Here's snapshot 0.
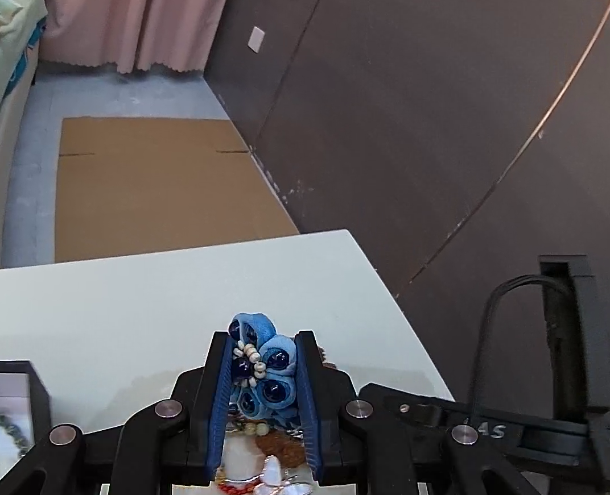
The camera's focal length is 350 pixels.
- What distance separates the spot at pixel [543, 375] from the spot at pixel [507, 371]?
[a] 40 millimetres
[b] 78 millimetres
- b
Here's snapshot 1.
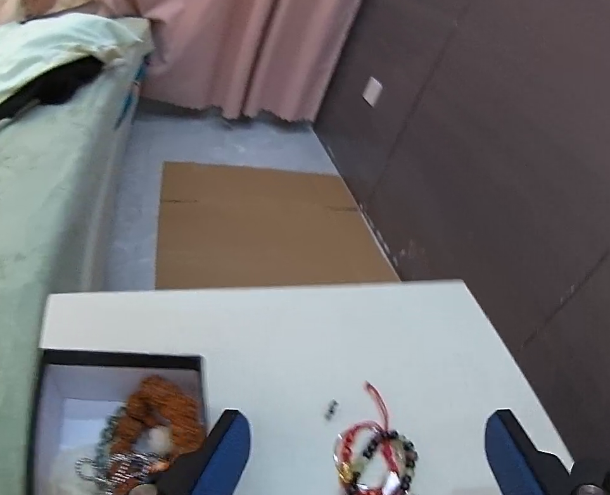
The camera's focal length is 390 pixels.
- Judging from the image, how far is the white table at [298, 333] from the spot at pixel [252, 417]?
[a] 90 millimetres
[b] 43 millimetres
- a
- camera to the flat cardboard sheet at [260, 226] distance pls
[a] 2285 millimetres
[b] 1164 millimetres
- b
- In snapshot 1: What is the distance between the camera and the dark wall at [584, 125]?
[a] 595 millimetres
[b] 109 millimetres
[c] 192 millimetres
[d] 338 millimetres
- a
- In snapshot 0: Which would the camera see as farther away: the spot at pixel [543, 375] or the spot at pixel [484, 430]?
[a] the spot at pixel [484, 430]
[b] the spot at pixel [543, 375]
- b
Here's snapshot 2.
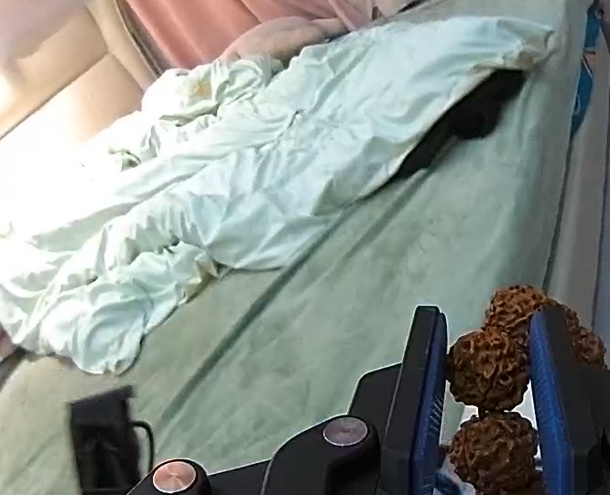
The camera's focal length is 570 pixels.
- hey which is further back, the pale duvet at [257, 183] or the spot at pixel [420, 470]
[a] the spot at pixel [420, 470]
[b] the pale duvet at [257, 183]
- b
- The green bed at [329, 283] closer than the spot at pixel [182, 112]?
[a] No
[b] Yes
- b
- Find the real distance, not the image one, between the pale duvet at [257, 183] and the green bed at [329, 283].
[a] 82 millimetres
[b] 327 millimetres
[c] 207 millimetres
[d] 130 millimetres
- b
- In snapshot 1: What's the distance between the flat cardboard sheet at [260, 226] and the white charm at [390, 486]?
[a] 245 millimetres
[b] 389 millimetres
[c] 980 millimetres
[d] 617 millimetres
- c
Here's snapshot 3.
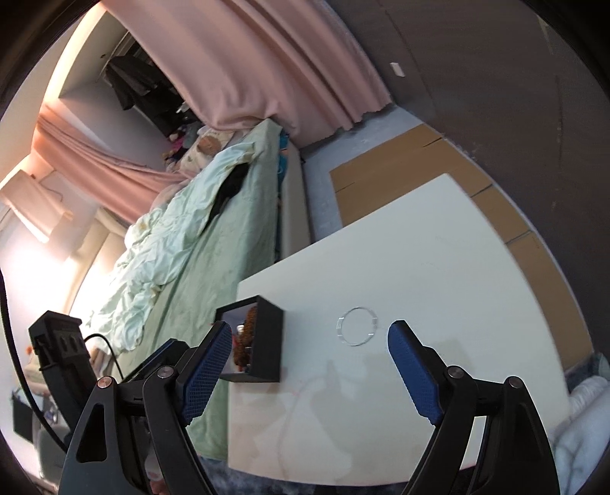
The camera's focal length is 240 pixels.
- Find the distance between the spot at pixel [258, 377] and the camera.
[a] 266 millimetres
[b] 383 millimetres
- a
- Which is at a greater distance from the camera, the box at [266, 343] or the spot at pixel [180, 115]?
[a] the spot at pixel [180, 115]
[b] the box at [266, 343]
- a
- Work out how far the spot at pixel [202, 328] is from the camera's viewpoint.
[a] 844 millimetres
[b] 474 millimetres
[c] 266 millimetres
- b
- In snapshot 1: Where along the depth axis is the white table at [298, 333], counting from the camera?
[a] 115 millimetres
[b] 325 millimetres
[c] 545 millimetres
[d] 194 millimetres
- b
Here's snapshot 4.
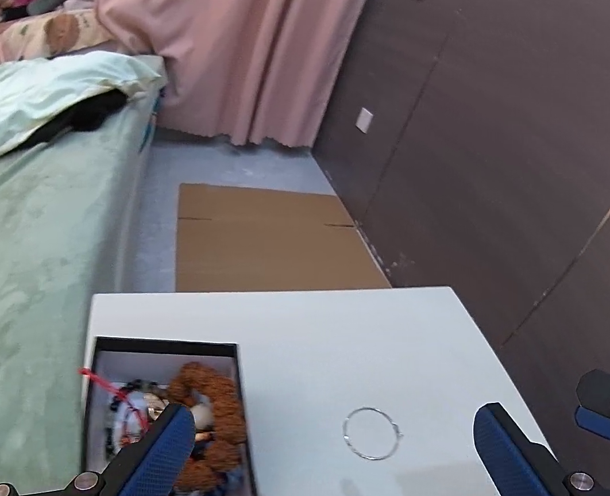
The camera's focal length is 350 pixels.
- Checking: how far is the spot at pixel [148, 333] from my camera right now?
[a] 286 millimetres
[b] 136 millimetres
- a
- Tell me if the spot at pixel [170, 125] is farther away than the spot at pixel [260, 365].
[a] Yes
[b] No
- a
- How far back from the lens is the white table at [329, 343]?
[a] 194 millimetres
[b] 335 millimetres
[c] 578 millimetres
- b
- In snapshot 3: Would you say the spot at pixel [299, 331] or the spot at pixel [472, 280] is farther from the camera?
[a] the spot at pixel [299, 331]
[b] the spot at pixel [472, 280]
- a
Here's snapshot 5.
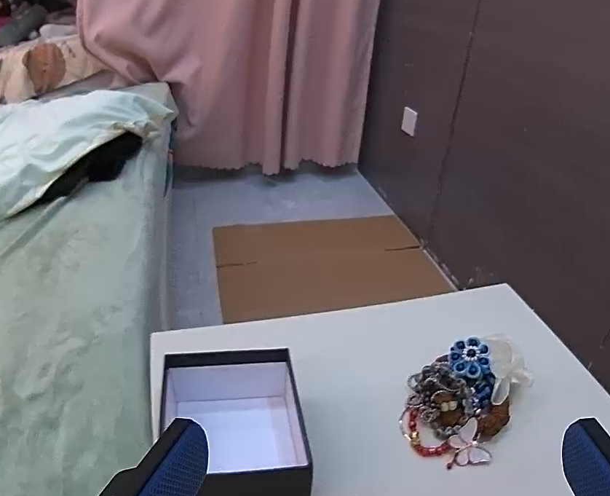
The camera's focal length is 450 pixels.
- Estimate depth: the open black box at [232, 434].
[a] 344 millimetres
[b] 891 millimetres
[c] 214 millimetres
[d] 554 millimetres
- a
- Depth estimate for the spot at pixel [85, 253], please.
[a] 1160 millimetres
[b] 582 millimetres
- b
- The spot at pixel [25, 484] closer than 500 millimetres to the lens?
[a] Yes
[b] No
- a
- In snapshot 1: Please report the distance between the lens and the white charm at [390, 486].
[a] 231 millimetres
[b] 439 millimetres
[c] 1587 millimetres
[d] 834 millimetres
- a
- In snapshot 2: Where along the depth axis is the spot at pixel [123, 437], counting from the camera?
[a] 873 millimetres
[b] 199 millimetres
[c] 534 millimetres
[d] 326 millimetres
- b
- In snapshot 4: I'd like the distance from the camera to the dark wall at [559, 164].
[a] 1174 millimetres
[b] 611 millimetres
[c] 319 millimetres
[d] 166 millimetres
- b
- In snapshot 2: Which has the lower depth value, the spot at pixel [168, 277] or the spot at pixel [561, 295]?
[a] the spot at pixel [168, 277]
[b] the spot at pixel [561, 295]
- b
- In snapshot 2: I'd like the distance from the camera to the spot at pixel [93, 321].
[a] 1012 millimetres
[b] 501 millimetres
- a
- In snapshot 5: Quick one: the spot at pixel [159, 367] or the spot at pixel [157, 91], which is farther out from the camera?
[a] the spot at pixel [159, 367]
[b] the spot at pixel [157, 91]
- b
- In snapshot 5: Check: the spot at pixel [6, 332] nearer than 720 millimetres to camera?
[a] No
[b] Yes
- b
